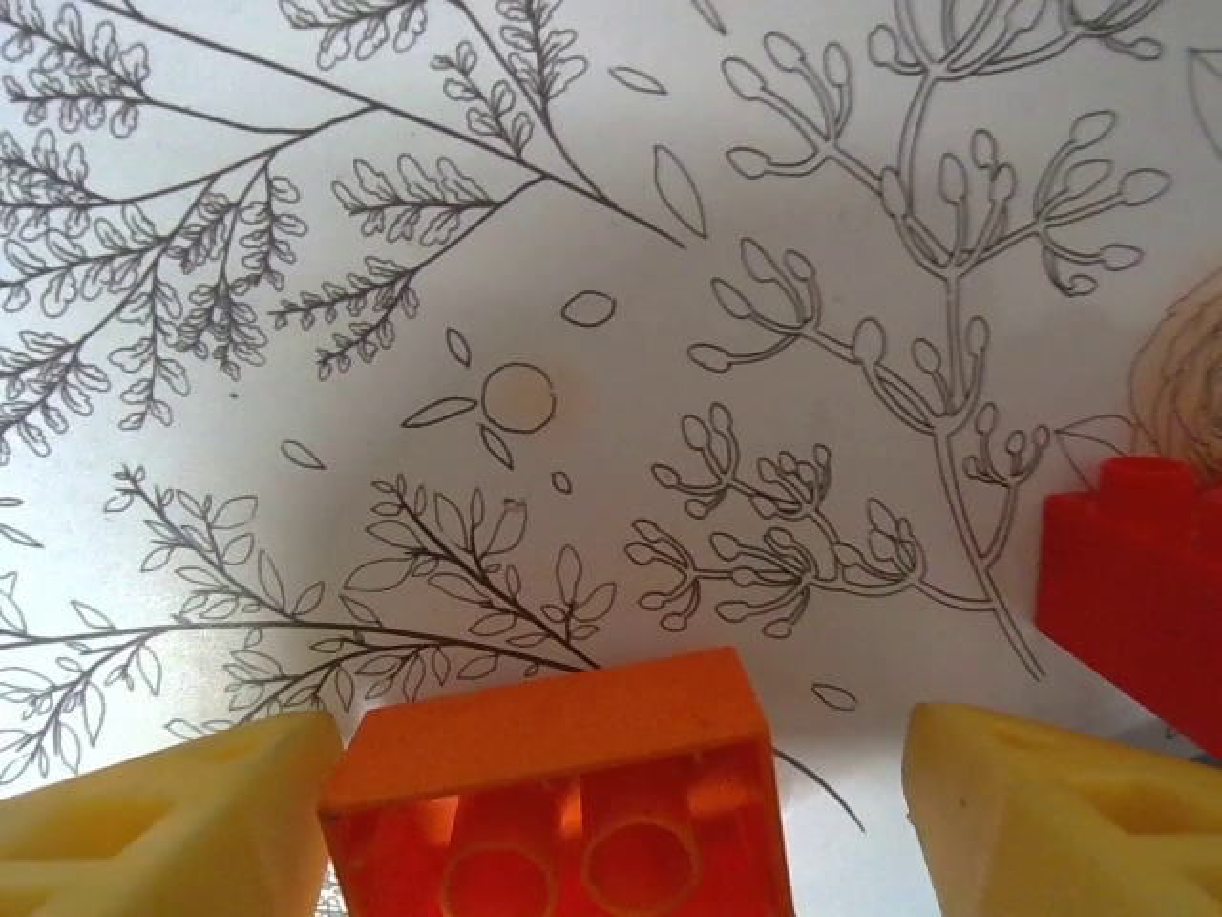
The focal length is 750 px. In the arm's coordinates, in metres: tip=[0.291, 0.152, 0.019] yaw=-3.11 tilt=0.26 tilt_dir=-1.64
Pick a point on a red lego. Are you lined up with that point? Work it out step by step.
Red lego: at (1137, 593)
Where the gripper would land: (626, 742)
Error right in the picture ≈ 0.060 m
Error up in the picture ≈ 0.019 m
Picture right, in the arm's axes = (cos(yaw), sin(yaw)) = (cos(-3.11), sin(-3.11)) = (-1.000, -0.032)
Picture up, in the arm's axes = (-sin(yaw), cos(yaw)) = (0.032, -1.000)
Move = error right × picture right + error up × picture up = 0.060 × (-1.000, -0.032) + 0.019 × (0.032, -1.000) = (-0.059, -0.021) m
Goal = tip + move = (0.291, 0.152) + (-0.059, -0.021) = (0.232, 0.131) m
Length of the move = √((-0.059)² + (-0.021)²) = 0.063 m
Lined up (within 0.02 m)? 0.063 ≥ 0.02, so no
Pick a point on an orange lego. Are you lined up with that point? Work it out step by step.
Orange lego: at (558, 793)
Where the gripper would land: (626, 742)
Error right in the picture ≈ -0.008 m
Error up in the picture ≈ -0.001 m
Picture right, in the arm's axes = (cos(yaw), sin(yaw)) = (cos(-3.11), sin(-3.11)) = (-1.000, -0.032)
Picture up, in the arm's axes = (-sin(yaw), cos(yaw)) = (0.032, -1.000)
Move = error right × picture right + error up × picture up = -0.008 × (-1.000, -0.032) + (-0.001) × (0.032, -1.000) = (0.008, 0.001) m
Goal = tip + move = (0.291, 0.152) + (0.008, 0.001) = (0.299, 0.153) m
Length of the move = √(0.008² + 0.001²) = 0.008 m
Lined up (within 0.02 m)? 0.008 < 0.02, so yes
